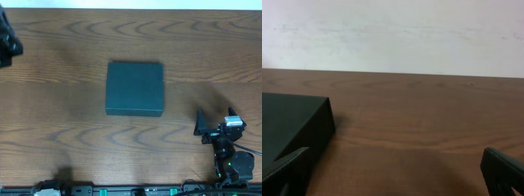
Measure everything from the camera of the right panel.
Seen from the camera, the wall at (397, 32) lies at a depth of 55 cm.
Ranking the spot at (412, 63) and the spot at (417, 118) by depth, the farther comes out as the spot at (412, 63).
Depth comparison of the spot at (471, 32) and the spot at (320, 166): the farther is the spot at (471, 32).
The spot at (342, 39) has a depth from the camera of 57 cm.
